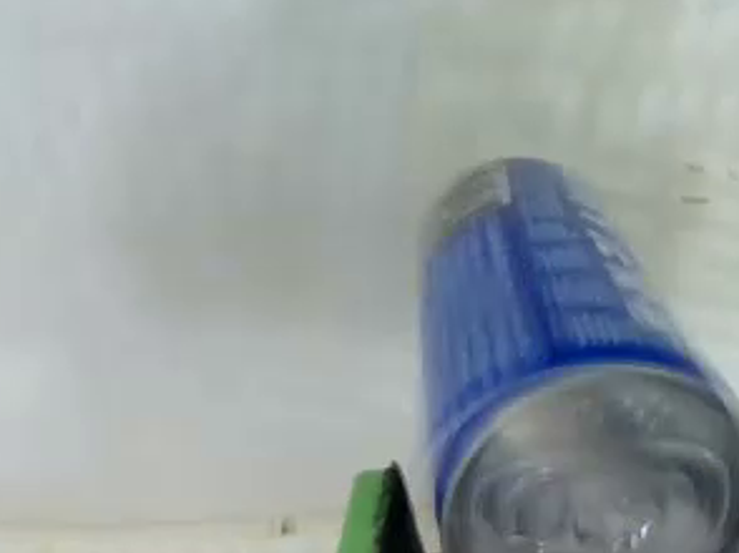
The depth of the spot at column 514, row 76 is 230 mm.
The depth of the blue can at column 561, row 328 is 135 mm.
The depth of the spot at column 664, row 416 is 125 mm.
